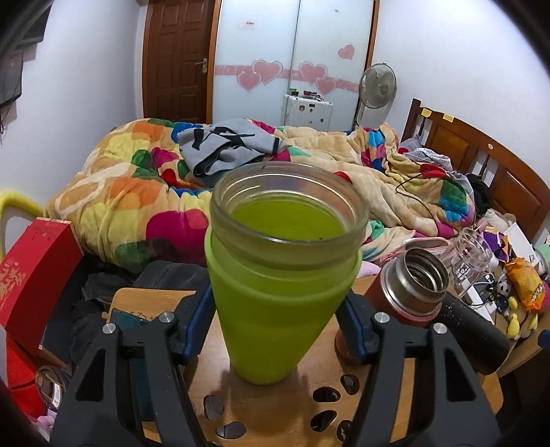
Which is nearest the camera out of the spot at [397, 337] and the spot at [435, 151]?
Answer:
the spot at [397, 337]
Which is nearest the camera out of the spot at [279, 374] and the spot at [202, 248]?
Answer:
the spot at [279, 374]
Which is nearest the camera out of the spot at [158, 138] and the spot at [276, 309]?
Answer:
the spot at [276, 309]
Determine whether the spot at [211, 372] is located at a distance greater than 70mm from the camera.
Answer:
yes
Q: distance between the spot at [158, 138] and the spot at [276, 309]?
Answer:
908mm
